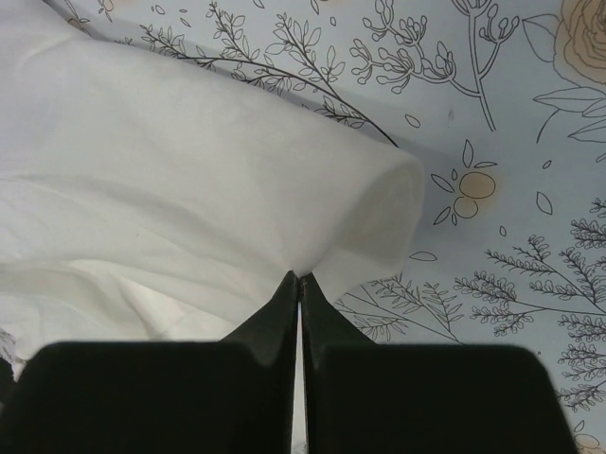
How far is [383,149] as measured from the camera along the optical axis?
0.147 m

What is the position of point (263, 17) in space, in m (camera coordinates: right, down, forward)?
(-0.016, -0.086, 0.148)

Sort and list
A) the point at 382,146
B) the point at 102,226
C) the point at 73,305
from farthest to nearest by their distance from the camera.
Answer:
the point at 73,305 → the point at 102,226 → the point at 382,146

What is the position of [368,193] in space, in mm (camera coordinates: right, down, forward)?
(26, -15, 149)

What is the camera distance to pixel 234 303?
21.7 centimetres

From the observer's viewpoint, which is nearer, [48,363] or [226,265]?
[48,363]

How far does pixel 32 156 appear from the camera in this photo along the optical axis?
229 mm

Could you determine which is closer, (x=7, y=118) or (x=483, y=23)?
(x=483, y=23)

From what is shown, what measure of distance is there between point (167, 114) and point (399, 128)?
110mm

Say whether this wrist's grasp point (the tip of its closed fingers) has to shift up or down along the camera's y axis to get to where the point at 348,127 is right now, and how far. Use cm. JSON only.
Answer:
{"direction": "up", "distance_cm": 6.2}

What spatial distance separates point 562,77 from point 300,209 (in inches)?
4.11

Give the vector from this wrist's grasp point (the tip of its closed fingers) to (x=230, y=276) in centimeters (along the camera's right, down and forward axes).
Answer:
(-3.9, 0.6, 6.0)

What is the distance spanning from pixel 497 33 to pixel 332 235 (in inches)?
3.62

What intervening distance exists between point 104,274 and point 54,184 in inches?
2.68

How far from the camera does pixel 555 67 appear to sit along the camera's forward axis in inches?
4.67

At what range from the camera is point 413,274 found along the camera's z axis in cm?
17.1

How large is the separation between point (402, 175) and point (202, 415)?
133 mm

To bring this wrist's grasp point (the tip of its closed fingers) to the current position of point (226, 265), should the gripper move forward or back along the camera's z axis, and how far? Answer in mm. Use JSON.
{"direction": "forward", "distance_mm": 57}

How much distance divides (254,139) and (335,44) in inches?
2.03

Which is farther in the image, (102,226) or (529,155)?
(102,226)

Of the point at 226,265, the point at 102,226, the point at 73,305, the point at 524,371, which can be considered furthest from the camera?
the point at 73,305

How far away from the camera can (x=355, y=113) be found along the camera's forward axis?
15.0 cm

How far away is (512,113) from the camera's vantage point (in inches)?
5.06

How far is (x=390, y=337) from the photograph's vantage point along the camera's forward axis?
19.2cm

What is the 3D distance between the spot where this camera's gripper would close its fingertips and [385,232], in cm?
4.3

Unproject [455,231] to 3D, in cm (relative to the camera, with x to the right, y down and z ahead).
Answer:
(6.4, 0.0, 15.5)

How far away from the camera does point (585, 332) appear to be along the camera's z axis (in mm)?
151
